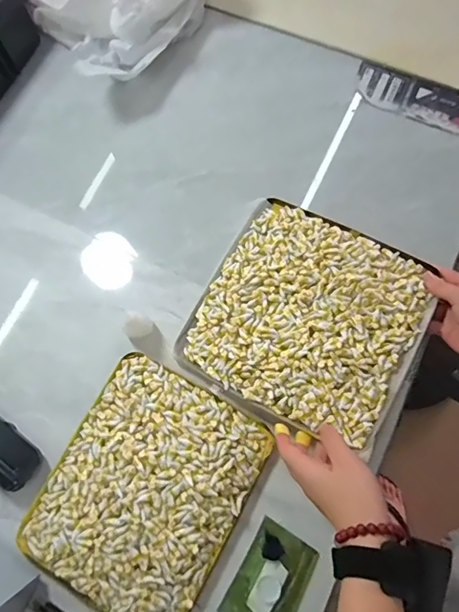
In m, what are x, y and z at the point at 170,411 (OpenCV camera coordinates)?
(-0.066, 0.117, 0.515)

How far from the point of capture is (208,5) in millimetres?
651

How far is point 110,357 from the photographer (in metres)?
0.56

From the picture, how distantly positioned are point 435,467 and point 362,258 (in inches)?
33.64

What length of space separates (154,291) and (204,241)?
94 mm

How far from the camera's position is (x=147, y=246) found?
1.954 ft

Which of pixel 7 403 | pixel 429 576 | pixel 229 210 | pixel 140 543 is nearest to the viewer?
pixel 429 576

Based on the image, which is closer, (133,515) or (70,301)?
(133,515)

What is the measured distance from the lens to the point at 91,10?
55.9 cm

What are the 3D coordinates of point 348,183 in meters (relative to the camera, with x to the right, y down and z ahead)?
(0.157, -0.163, 0.609)

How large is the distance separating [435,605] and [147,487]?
274mm

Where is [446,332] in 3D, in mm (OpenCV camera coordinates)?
(244, 28, 531)

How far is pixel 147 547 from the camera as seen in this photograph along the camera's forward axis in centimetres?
47.9

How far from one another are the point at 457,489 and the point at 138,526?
93.8 cm

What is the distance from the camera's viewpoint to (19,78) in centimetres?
63.4

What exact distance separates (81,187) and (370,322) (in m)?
0.41

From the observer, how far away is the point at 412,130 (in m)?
0.61

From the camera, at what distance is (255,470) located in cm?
51.1

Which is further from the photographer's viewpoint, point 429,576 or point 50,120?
point 50,120

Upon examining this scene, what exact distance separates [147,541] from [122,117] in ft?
1.77

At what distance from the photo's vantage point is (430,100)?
0.62m

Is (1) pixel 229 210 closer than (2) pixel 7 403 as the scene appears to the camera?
No

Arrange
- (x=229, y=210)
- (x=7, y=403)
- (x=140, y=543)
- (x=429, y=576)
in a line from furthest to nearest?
(x=229, y=210) → (x=7, y=403) → (x=140, y=543) → (x=429, y=576)
